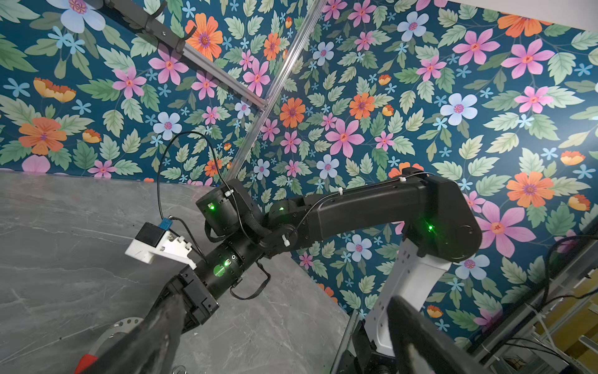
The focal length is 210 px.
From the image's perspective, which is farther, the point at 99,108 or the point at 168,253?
the point at 99,108

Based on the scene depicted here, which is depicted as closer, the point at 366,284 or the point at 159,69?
the point at 159,69

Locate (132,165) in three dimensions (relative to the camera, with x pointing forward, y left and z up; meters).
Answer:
(0.643, 0.474, 0.068)

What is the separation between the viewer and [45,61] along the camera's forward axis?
414 mm

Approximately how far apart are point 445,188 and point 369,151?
0.484 metres

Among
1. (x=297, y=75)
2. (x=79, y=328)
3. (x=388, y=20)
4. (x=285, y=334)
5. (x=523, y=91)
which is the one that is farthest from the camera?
(x=297, y=75)

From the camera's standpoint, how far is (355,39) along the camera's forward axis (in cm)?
76.9

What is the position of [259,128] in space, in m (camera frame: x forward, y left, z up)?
(0.941, 0.122, 0.256)

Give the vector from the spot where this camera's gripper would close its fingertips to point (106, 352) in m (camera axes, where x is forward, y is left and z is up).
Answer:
(-0.032, 0.053, 0.005)

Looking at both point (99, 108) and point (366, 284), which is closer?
point (99, 108)

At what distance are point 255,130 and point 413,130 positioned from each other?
61.5 centimetres

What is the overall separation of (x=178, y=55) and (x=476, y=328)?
3.591 feet

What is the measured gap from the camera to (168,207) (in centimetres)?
62.7

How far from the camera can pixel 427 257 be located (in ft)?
0.998

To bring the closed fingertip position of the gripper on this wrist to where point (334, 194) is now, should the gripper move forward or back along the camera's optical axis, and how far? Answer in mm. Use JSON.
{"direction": "forward", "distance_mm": 215}

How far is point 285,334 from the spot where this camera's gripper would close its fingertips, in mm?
466

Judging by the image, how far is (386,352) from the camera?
0.366 metres

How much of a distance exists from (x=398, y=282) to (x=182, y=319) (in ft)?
1.137

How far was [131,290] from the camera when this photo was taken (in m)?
0.372

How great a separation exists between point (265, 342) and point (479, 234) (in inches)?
16.36

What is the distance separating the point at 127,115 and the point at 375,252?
2.764 feet

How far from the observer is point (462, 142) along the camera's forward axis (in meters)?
0.611

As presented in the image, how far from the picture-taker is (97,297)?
33.5 centimetres

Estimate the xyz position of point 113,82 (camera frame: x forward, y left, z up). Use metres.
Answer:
(0.509, 0.422, 0.244)

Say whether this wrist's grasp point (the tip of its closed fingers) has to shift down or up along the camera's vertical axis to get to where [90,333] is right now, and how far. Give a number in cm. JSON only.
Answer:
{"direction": "down", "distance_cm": 13.9}

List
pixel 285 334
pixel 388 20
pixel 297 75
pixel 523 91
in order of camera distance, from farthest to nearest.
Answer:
1. pixel 297 75
2. pixel 388 20
3. pixel 523 91
4. pixel 285 334

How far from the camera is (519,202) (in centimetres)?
55.2
